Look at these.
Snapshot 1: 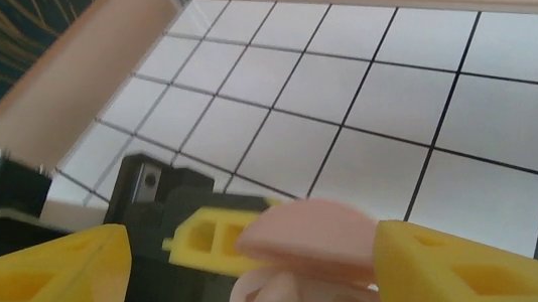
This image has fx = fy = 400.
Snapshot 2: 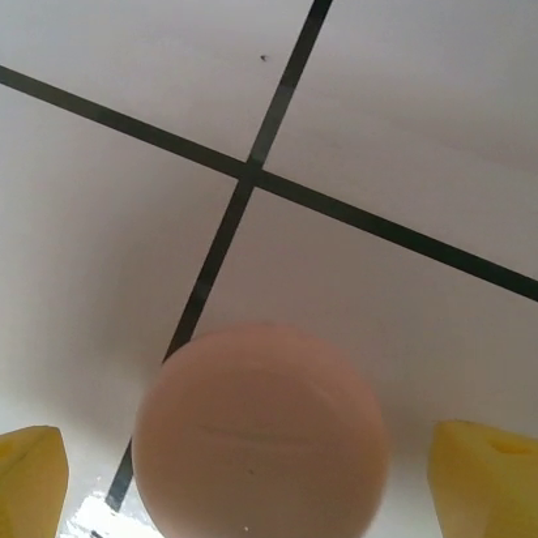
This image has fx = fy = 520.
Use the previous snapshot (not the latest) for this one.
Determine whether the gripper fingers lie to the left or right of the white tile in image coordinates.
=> left
